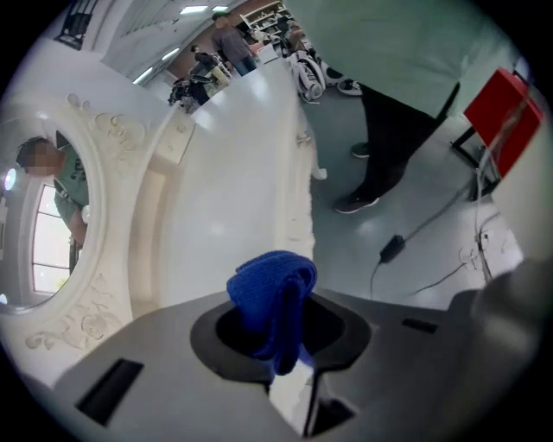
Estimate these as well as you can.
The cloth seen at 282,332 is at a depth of 7.3 cm.
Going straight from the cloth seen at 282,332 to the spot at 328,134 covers 127.0 cm.
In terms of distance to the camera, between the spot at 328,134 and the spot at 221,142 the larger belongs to the spot at 328,134.
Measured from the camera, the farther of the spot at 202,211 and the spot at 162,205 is the spot at 162,205.
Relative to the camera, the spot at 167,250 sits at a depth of 23.0 cm.
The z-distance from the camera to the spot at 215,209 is 19.1 cm.
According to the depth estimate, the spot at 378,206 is 68.0 cm from the camera.
